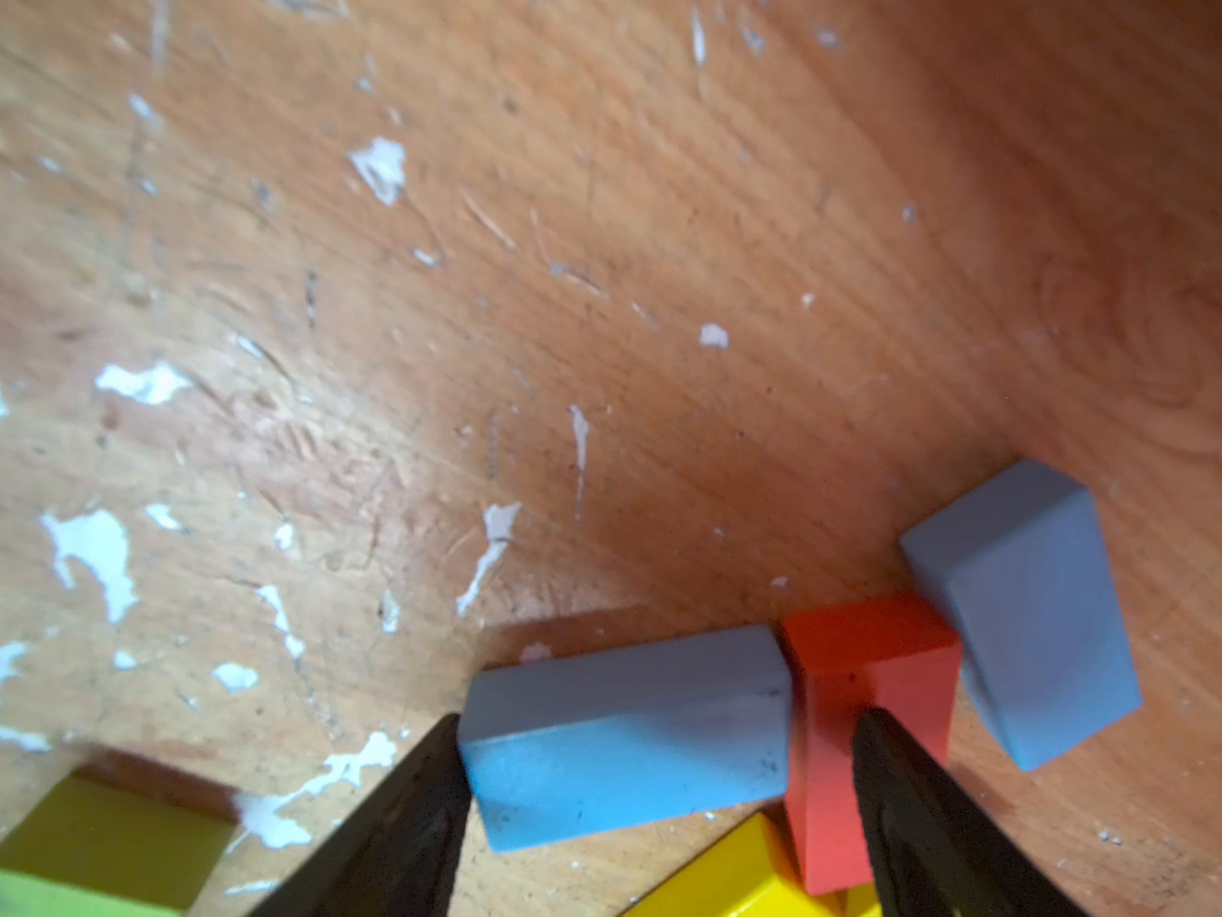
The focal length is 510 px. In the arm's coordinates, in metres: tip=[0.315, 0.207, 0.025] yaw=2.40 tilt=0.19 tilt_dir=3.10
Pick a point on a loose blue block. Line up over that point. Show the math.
Loose blue block: at (622, 739)
Spot straight below the gripper: (669, 740)
Offset right in the picture: about -0.008 m
Offset up in the picture: about 0.006 m
Picture right, in the arm's axes = (cos(yaw), sin(yaw)) = (cos(2.40), sin(2.40)) = (-0.737, 0.675)
Picture up, in the arm's axes = (-sin(yaw), cos(yaw)) = (-0.675, -0.737)
Move = offset right * picture right + offset up * picture up = -0.008 * (-0.737, 0.675) + 0.006 * (-0.675, -0.737) = (0.002, -0.010) m
Target = tip + move = (0.315, 0.207) + (0.002, -0.010) = (0.317, 0.197) m
Length of the move = sqrt(0.002^2 + (-0.010)^2) = 0.010 m
Already lined up (within 0.02 m)? 0.010 < 0.02, so yes
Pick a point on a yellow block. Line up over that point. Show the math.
Yellow block: at (743, 873)
Spot straight below the gripper: (669, 740)
Offset right in the picture: about 0.018 m
Offset up in the picture: about -0.043 m
Picture right, in the arm's axes = (cos(yaw), sin(yaw)) = (cos(2.40), sin(2.40)) = (-0.737, 0.675)
Picture up, in the arm's axes = (-sin(yaw), cos(yaw)) = (-0.675, -0.737)
Move = offset right * picture right + offset up * picture up = 0.018 * (-0.737, 0.675) + (-0.043) * (-0.675, -0.737) = (0.016, 0.044) m
Target = tip + move = (0.315, 0.207) + (0.016, 0.044) = (0.331, 0.251) m
Length of the move = sqrt(0.016^2 + 0.044^2) = 0.047 m
Already lined up (within 0.02 m)? 0.047 >= 0.02, so no
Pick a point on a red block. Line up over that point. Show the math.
Red block: at (867, 652)
Spot straight below the gripper: (669, 740)
Offset right in the picture: about 0.036 m
Offset up in the picture: about 0.017 m
Picture right, in the arm's axes = (cos(yaw), sin(yaw)) = (cos(2.40), sin(2.40)) = (-0.737, 0.675)
Picture up, in the arm's axes = (-sin(yaw), cos(yaw)) = (-0.675, -0.737)
Move = offset right * picture right + offset up * picture up = 0.036 * (-0.737, 0.675) + 0.017 * (-0.675, -0.737) = (-0.038, 0.012) m
Target = tip + move = (0.315, 0.207) + (-0.038, 0.012) = (0.277, 0.219) m
Length of the move = sqrt((-0.038)^2 + 0.012^2) = 0.040 m
Already lined up (within 0.02 m)? 0.040 >= 0.02, so no
